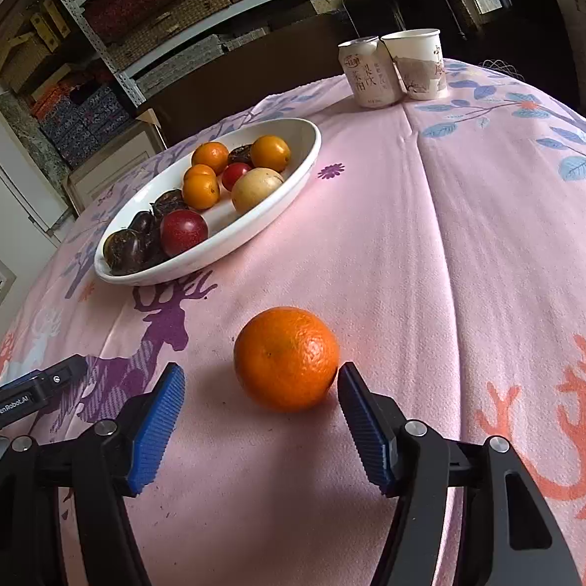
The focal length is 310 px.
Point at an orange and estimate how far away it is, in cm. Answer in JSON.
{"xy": [285, 350], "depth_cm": 11.1}
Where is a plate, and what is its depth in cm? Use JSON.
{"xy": [230, 230], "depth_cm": 18.8}
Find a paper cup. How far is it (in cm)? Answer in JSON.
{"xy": [415, 49], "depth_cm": 22.2}
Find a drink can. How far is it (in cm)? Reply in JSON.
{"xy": [365, 60], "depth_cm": 26.3}
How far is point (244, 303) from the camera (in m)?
0.19
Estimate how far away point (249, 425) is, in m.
0.14
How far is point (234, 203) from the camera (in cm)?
22.7
